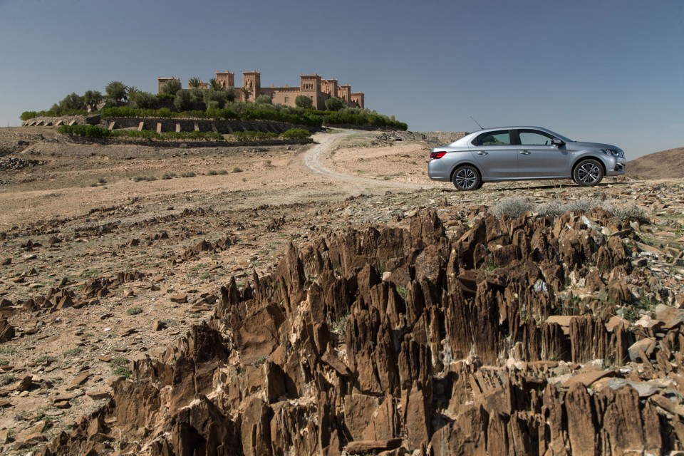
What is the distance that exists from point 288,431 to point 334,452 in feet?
1.07

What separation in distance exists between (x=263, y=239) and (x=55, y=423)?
18.5ft

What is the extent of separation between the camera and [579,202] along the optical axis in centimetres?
717

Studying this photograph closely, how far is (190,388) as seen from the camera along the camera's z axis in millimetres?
3830

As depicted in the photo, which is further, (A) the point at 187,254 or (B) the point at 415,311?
(A) the point at 187,254

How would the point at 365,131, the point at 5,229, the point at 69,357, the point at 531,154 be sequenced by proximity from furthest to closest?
the point at 365,131, the point at 5,229, the point at 531,154, the point at 69,357

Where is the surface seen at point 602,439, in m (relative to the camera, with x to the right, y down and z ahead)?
(1.31, 1.06, 2.62)

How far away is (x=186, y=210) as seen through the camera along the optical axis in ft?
49.1

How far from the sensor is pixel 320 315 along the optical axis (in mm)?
4109

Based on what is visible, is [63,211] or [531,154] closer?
[531,154]

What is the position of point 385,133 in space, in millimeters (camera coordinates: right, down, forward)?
(4490, -9674, 53438)

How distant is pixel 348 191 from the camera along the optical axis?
17.2m

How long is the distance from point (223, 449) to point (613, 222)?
476cm

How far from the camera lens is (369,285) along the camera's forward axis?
4320 millimetres

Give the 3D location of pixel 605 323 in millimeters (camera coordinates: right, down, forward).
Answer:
(1859, 670, 3672)

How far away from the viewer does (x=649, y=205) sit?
317 inches

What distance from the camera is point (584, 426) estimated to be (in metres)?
2.63

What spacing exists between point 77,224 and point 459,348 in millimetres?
14296

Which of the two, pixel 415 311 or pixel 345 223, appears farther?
pixel 345 223

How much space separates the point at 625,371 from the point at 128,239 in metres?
10.3

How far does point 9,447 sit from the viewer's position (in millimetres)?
3596

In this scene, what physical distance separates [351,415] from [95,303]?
15.1ft

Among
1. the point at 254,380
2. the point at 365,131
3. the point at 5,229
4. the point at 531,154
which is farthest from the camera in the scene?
the point at 365,131
